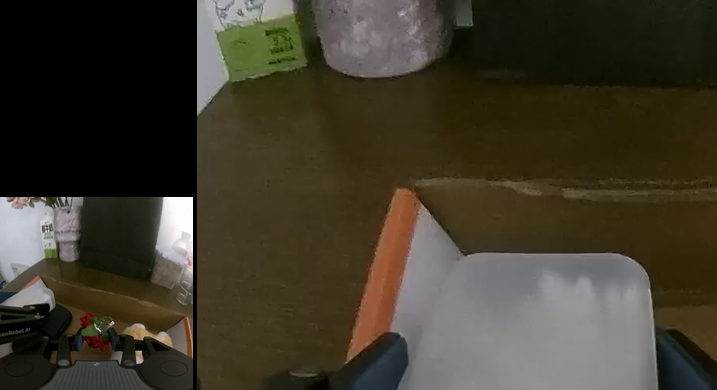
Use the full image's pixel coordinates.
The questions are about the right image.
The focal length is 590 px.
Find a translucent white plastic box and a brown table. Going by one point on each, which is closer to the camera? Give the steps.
Translucent white plastic box: at (529, 380), depth ≈ 12.2 cm
Brown table: at (349, 144), depth ≈ 36.9 cm
Compare the depths: 12.2 < 36.9
Closer: translucent white plastic box
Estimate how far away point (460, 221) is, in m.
0.226
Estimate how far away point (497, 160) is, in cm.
35.1
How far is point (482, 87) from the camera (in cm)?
41.6
